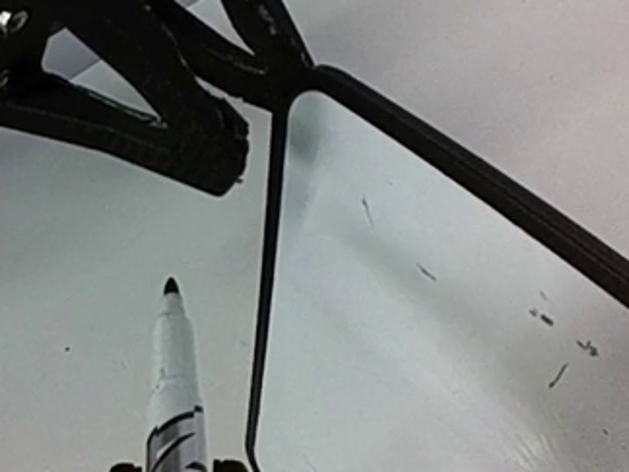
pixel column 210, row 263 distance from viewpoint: 40.5 centimetres
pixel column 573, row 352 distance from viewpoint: 12.9 centimetres
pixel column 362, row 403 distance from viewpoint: 20.4 centimetres
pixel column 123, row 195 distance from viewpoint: 45.2 centimetres
